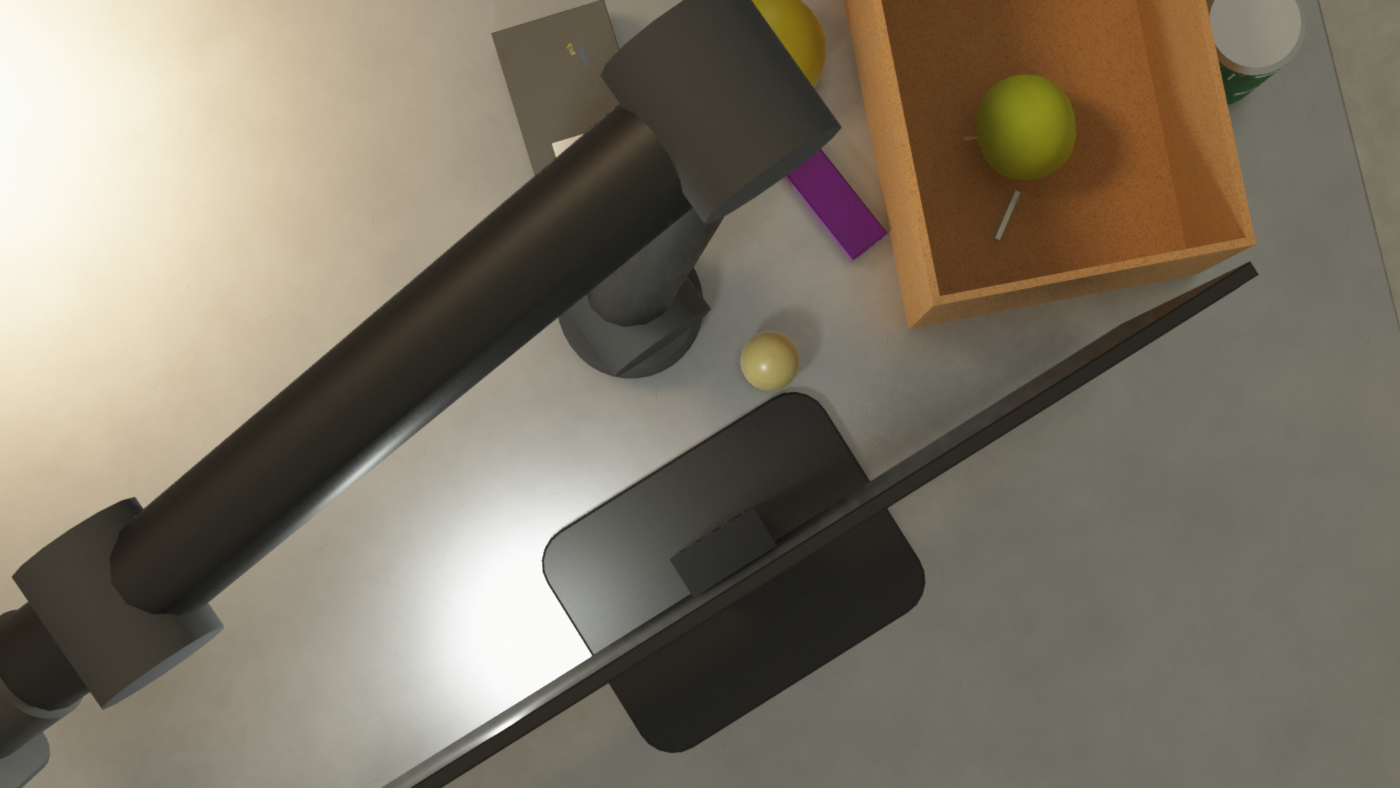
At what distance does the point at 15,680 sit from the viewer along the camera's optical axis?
1243 millimetres

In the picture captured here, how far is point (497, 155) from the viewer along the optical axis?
1.65 meters

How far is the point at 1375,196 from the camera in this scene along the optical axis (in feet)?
8.12

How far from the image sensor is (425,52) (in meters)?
1.65

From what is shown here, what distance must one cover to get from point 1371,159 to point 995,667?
106.5cm

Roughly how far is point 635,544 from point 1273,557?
1.408 feet

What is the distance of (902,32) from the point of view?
5.412ft

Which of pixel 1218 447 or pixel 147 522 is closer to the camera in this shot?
pixel 147 522

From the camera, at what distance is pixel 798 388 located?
5.377ft

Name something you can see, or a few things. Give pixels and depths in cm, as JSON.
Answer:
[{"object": "monitor", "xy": [790, 613], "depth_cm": 162.1}]

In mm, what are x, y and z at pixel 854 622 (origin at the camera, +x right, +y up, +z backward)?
(103, -153, -1620)

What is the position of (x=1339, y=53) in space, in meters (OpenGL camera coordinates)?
(0.654, 0.348, -2.482)

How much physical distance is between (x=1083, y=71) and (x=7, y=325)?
74.9 centimetres

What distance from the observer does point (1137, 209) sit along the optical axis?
64.68 inches

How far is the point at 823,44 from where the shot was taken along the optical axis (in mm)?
1600

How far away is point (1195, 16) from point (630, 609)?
530 millimetres

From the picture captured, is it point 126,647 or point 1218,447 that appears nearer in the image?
point 126,647
